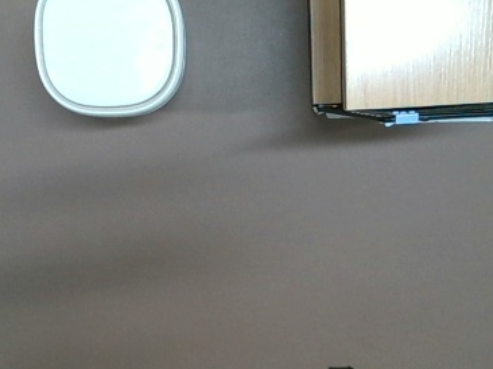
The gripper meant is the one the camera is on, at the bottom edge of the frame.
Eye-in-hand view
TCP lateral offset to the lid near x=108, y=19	Left: 8.3 cm.
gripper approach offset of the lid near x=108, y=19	32.1 cm.
